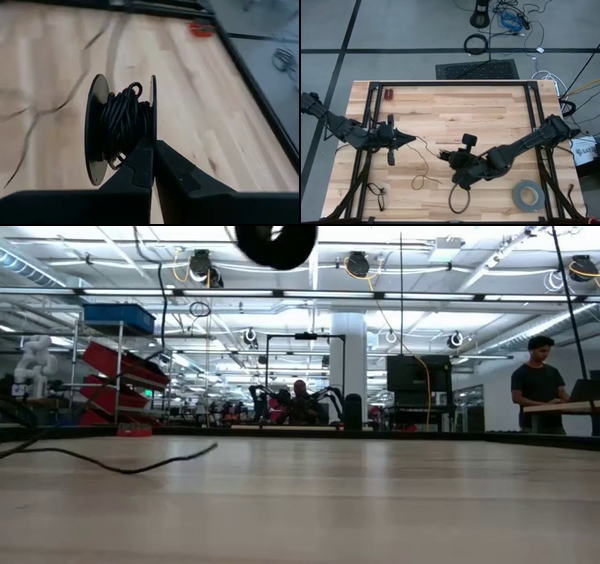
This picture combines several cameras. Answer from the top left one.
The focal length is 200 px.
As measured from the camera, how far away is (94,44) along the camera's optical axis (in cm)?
42.4

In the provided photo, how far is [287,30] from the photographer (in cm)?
293.2

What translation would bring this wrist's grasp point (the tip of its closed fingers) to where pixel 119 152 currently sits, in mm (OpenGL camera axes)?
(-20, -6, -11)

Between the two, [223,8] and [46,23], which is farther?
[223,8]

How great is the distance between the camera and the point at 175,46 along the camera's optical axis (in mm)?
528

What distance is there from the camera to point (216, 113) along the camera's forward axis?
18.58 inches

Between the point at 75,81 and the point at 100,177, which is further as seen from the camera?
the point at 75,81

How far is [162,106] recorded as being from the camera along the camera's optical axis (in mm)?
418

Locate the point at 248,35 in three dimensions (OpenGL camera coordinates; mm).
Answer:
(1153, 890, -2434)

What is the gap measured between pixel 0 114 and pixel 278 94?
238.3 cm

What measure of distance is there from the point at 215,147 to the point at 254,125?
14.7cm

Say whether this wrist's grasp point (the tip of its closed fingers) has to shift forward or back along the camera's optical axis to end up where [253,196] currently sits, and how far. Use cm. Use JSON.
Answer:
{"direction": "back", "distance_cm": 7.3}

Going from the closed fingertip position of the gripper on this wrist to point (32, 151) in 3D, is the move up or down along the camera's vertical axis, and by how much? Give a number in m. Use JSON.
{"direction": "down", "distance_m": 0.038}

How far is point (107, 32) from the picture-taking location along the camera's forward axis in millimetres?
456

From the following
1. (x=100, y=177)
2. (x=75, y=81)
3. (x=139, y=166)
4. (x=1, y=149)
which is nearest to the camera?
(x=139, y=166)

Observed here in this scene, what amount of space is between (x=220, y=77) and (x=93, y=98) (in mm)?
481

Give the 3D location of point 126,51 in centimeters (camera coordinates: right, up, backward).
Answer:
(-5.3, 13.6, -45.1)

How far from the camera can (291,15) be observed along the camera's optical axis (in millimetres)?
3222

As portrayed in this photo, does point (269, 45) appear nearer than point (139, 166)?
No

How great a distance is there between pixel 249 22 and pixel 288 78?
0.859 metres

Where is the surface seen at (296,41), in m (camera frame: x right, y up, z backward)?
(1.987, 0.958, -2.872)

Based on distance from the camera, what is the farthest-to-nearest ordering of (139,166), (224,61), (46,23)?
(224,61)
(46,23)
(139,166)

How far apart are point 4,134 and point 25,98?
0.220 feet

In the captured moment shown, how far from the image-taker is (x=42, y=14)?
1.332ft

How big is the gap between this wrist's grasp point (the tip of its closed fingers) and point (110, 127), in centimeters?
2.8

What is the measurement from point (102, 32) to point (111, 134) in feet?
1.299

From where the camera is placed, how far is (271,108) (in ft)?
1.754
